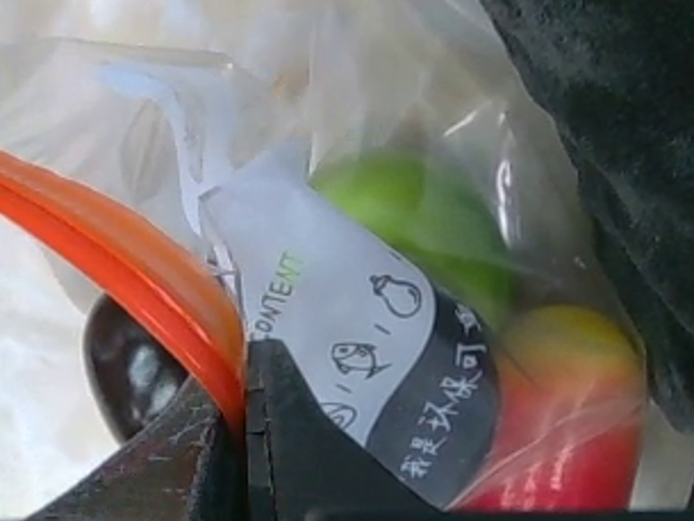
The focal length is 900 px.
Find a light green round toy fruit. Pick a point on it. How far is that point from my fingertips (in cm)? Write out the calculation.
Where the fingertips would meet: at (250, 342), depth ~ 14.9 cm
Light green round toy fruit: at (422, 208), depth ~ 29.2 cm
Forward = object depth - fingertip depth = 29.2 - 14.9 = 14.3 cm
Right of the fingertips ~ 5.3 cm
Down from the fingertips ~ -2.4 cm
Straight-line distance = sqrt(forward**2 + right**2 + down**2) = sqrt(14.3**2 + 5.3**2 + (-2.4)**2) = 15.4 cm
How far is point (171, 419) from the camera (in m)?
0.101
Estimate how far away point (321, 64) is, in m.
0.324
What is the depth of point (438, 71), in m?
0.315
